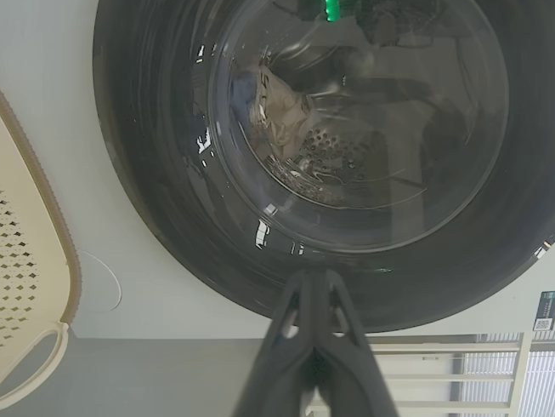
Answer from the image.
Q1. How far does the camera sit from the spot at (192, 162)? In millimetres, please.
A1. Estimated at 443 millimetres.

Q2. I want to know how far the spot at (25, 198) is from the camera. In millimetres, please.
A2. Close to 470 millimetres.

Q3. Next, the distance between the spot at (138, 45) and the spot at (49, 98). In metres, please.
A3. Best guess: 0.141 metres.

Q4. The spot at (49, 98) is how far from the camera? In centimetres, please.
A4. Roughly 47.0 centimetres.

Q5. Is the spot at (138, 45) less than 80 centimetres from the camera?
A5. Yes.

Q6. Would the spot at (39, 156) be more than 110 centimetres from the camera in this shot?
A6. No.

